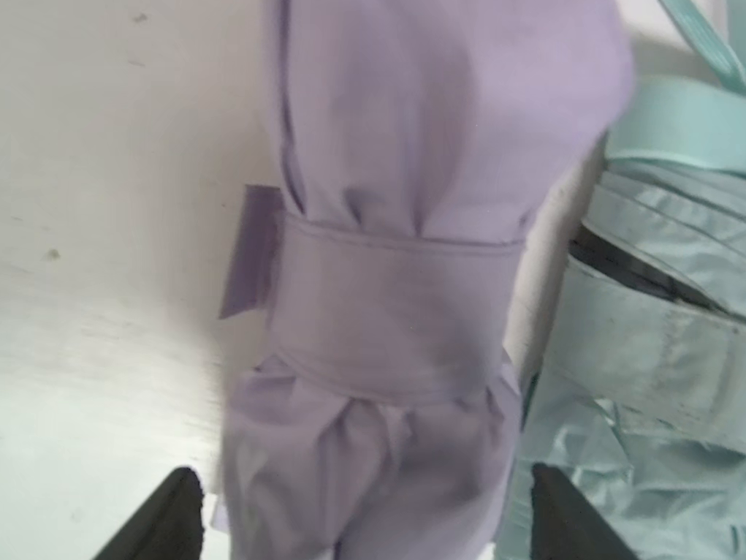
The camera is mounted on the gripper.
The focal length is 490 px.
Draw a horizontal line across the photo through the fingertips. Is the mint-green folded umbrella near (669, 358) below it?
No.
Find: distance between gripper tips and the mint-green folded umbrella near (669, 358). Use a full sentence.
Distance from the claw tips to the mint-green folded umbrella near (669, 358) is estimated at 9.2 centimeters.
